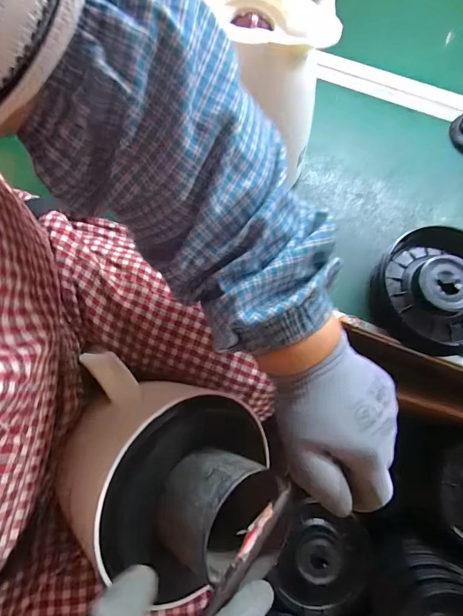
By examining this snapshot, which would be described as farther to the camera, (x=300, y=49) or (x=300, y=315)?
(x=300, y=49)

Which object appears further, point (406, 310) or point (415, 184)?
point (415, 184)

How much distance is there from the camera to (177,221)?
20.4 centimetres

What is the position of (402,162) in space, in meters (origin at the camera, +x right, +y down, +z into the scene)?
(0.228, -0.194, 0.493)

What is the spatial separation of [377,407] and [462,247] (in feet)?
0.875

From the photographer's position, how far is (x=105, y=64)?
156mm

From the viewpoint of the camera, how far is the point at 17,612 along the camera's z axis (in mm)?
280

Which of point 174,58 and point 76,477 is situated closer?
point 174,58

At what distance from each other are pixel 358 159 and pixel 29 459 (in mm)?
488

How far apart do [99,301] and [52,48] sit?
8.47 inches

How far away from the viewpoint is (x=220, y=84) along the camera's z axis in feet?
0.597

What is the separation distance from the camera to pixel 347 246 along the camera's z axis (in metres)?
0.470

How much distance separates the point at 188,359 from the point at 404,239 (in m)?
0.280

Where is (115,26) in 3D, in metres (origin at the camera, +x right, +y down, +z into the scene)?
(-0.047, -0.114, 0.154)

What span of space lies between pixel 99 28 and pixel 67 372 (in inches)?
9.09

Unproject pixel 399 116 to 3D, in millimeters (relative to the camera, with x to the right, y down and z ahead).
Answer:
(233, -265, 511)

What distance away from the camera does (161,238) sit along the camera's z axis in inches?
8.75

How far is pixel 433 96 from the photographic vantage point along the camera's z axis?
0.512 meters

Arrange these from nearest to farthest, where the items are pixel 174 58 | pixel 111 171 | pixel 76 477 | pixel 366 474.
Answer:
pixel 174 58 → pixel 111 171 → pixel 366 474 → pixel 76 477

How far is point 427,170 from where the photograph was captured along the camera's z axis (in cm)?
49.1

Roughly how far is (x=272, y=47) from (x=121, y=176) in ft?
0.675

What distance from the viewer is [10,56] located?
0.143 metres

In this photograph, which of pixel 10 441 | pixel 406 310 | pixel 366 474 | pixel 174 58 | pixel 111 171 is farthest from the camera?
pixel 406 310
